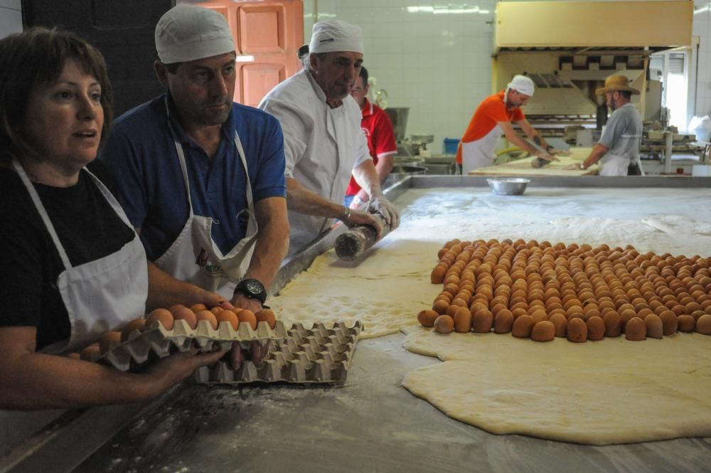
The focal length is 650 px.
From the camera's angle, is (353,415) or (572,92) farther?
(572,92)

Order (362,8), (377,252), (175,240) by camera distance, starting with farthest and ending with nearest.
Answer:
(362,8), (377,252), (175,240)

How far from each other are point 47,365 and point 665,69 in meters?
9.79

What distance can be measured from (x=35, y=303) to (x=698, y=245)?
2437mm

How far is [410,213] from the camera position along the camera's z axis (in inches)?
138

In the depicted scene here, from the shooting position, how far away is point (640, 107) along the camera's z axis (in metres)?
7.07

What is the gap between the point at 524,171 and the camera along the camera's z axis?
513 cm

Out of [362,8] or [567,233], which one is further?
[362,8]

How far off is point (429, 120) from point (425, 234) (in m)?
5.25

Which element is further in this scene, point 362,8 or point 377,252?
point 362,8

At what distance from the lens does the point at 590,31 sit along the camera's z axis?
6.44 meters

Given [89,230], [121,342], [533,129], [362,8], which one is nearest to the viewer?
[121,342]

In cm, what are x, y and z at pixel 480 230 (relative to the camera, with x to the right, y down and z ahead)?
(56, -3, 295)

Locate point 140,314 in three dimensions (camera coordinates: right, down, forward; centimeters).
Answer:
(-45, 16, 137)

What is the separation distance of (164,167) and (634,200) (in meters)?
3.02

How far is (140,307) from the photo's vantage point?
53.9 inches

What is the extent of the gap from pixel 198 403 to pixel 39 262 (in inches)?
14.4

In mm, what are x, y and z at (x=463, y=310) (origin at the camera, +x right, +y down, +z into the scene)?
(271, 185, 1631)

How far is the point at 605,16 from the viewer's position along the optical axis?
6414 millimetres

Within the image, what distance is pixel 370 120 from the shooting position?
4.31m

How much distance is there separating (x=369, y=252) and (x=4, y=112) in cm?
162

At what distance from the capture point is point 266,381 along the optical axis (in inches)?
49.0

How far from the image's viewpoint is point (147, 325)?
1.04m
